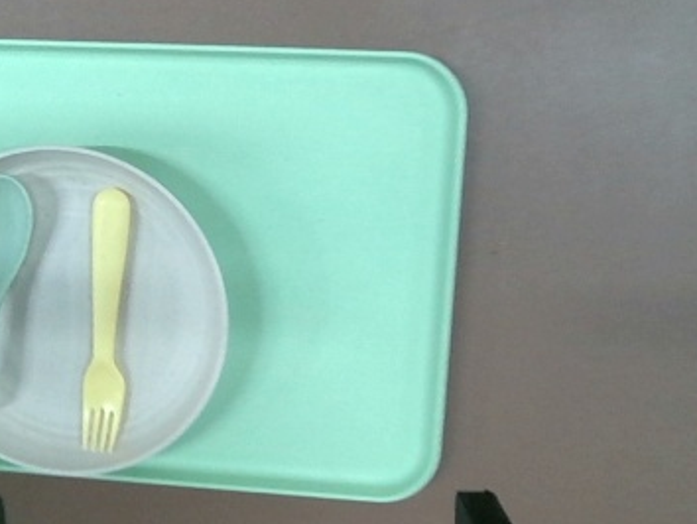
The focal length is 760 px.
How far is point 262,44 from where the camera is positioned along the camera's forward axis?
426 mm

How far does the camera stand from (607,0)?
0.420 metres

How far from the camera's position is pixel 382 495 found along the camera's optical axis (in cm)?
47.2

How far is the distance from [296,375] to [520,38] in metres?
0.233

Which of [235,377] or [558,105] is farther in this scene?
[235,377]

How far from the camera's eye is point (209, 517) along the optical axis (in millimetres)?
484

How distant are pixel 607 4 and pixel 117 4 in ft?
0.897

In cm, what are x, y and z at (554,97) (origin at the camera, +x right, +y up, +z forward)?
(11.4, 9.2, 43.1)

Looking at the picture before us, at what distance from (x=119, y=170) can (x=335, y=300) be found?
14.7 centimetres

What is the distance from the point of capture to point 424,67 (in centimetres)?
42.6

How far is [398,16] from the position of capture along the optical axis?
0.423 metres

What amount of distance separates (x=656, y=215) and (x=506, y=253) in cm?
8.5

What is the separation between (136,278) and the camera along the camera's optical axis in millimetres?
448

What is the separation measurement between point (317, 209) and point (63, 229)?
0.152 metres

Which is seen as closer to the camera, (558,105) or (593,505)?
(558,105)

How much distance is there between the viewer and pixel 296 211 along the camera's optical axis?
444 mm

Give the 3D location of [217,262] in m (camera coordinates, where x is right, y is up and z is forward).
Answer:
(-0.074, 0.000, 0.425)

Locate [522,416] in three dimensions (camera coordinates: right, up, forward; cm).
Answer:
(10.3, -9.2, 46.8)

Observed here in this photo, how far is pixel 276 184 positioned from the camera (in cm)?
44.1
